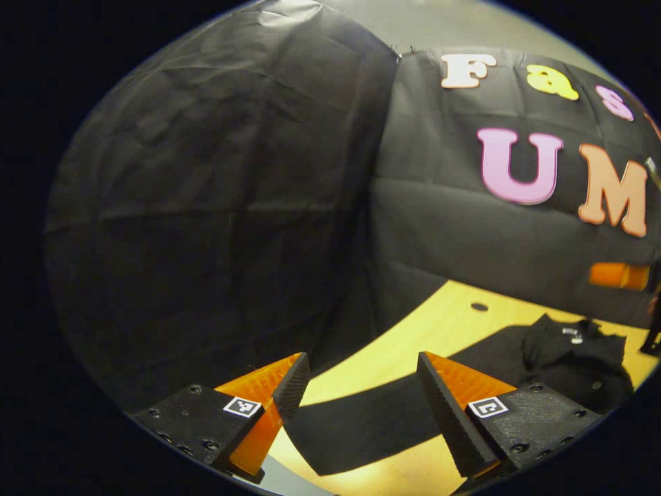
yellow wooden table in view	yes
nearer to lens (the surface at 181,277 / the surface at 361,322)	the surface at 181,277
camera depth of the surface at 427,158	0.711 m
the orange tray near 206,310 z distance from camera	not visible
